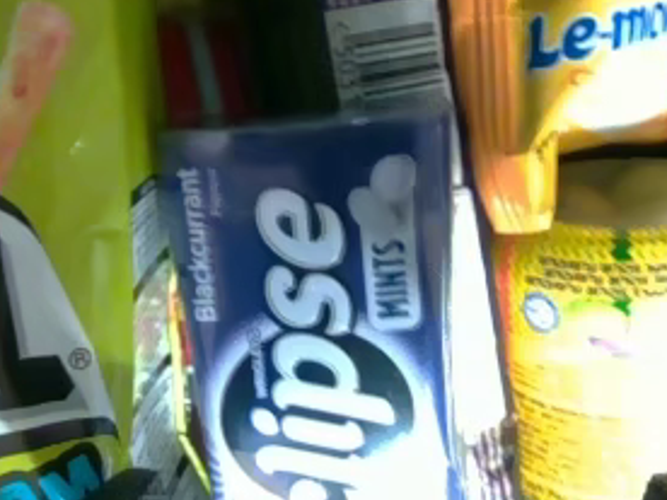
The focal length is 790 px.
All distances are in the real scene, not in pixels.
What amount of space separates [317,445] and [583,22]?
2.88 inches

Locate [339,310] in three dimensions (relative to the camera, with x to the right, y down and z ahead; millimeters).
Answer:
(1, 8, 101)

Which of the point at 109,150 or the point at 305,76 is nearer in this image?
the point at 109,150

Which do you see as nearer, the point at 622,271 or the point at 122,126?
the point at 122,126

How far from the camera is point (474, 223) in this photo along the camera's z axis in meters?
0.12

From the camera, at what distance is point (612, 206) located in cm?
12.7

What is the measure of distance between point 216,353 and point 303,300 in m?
0.01

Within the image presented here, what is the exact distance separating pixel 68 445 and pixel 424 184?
2.00 inches

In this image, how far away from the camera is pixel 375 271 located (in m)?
0.10

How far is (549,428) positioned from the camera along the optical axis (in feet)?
0.45

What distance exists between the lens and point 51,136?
0.279 ft

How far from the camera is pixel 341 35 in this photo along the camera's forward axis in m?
0.11

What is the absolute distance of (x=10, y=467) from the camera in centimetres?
8.8

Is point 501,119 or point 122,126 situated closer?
point 122,126

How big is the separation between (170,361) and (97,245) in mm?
21

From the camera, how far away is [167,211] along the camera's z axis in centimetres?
9.9

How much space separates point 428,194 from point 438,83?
0.082ft

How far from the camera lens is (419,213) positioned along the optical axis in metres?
0.10

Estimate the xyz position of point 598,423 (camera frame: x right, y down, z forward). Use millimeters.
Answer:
(45, 30, 131)

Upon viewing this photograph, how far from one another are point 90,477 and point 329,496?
0.108 feet

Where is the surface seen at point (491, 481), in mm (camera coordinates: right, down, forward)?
(27, 39, 130)
